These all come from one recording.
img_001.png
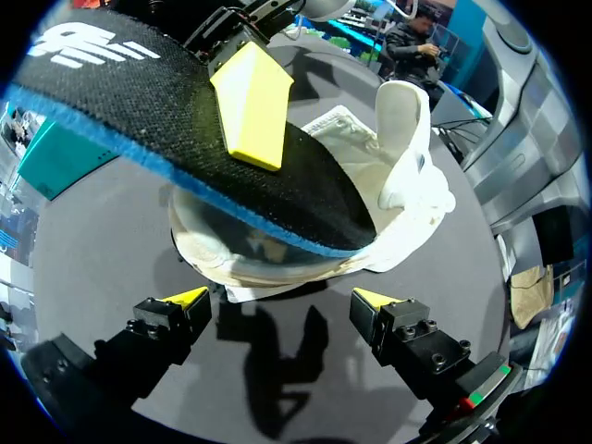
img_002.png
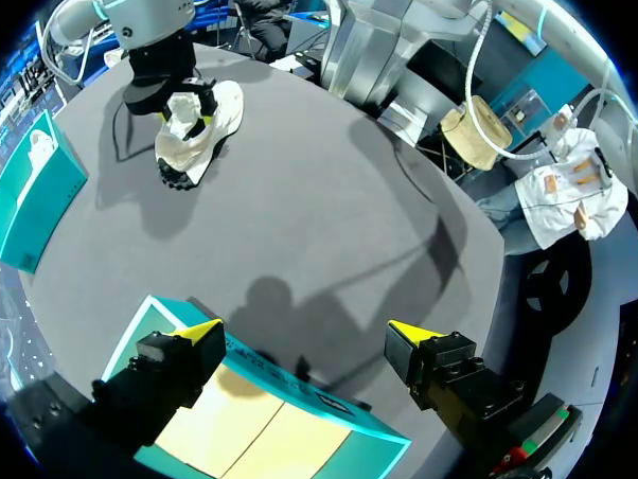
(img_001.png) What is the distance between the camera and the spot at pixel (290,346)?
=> 0.155 meters
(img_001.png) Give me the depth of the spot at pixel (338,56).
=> 0.432 meters
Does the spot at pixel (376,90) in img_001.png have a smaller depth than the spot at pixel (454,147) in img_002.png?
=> Yes
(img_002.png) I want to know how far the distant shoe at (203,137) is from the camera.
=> 0.315 meters
